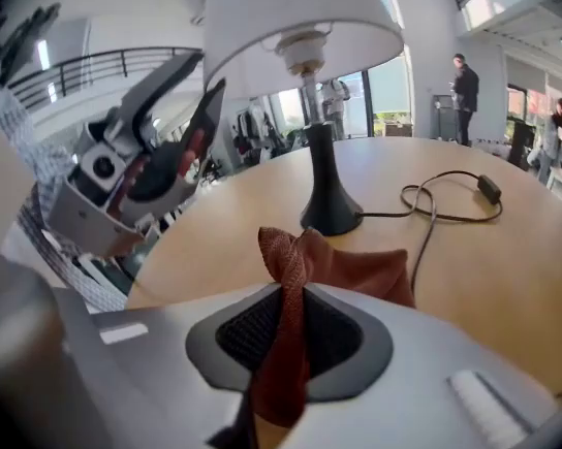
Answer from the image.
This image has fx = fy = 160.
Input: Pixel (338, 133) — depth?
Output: 2561 mm
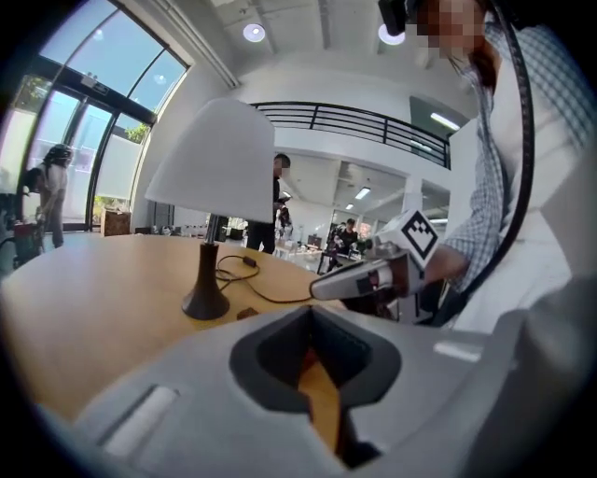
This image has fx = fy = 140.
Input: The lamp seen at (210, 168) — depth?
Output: 126 mm
